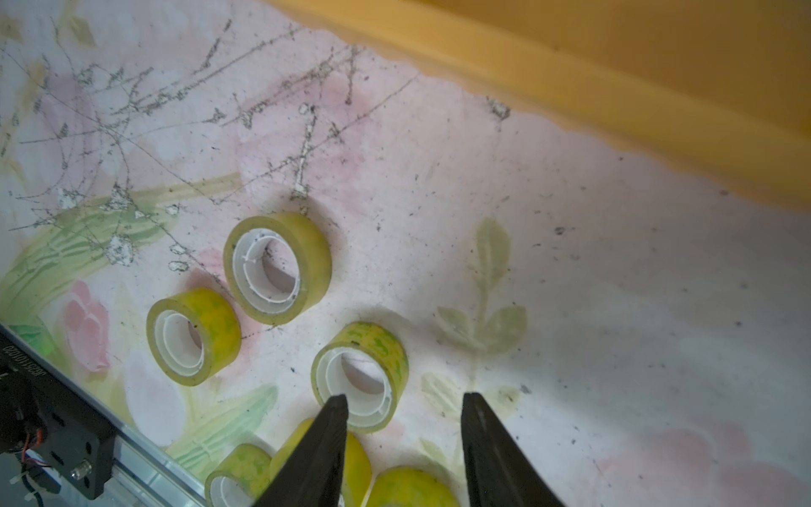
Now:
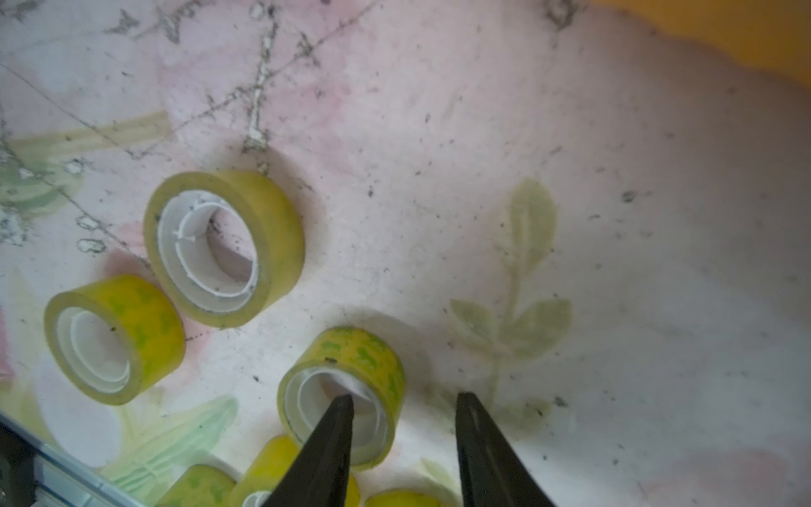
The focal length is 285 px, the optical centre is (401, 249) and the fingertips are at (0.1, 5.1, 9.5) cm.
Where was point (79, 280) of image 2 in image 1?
[167, 292]
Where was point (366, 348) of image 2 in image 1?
[381, 339]
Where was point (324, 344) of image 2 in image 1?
[350, 332]
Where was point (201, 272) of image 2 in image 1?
[258, 285]
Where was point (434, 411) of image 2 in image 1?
[429, 397]
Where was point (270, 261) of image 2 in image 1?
[308, 277]
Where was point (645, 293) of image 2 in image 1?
[580, 301]
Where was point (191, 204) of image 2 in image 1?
[255, 237]
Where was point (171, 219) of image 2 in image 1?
[242, 247]
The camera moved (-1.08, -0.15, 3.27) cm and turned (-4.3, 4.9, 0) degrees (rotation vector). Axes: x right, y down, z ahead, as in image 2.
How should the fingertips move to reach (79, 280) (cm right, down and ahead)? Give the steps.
Match in image 1: (167, 292)
Lens distortion: small
With the camera's turn undone = (167, 292) rotated by (4.3, -4.9, 0) degrees = (125, 273)
Disparity in x = 125 - 79 = 46 px
Pixels from centre = 125 - 401 = -276 px
Depth = (focal length * move right - pixels from centre * move ahead) / disparity = (285 * (-1.08) - (-276) * 3.27) / 46 = (-307.8 - (-902.52)) / 46 = 594.72 / 46 = 12.9 cm
Right of the camera = (x - centre x) * depth / focal length = (79 - 401) * 12.9 / 285 = -14.6 cm
Down from the camera = (y - centre y) * depth / focal length = (280 - 249) * 12.9 / 285 = 1.4 cm
Offset = (right, down, depth) - fingertips = (-14.6, 1.4, 12.9) - (0.1, 5.1, 9.5) = (-14.7, -3.7, 3.4) cm
Would the fingertips close on that exact spot? no
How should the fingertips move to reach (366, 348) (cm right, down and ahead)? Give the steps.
Match in image 1: (381, 339)
Lens distortion: small, but non-square pixels can throw off triangulation
Depth by eye ~ 9.5 cm
Right of the camera ~ -1.2 cm
Down from the camera ~ 3.1 cm
Offset = (right, down, depth) - fingertips = (-1.2, 3.1, 9.5) - (0.1, 5.1, 9.5) = (-1.3, -2.0, 0.0) cm
Would the fingertips close on that exact spot? maybe
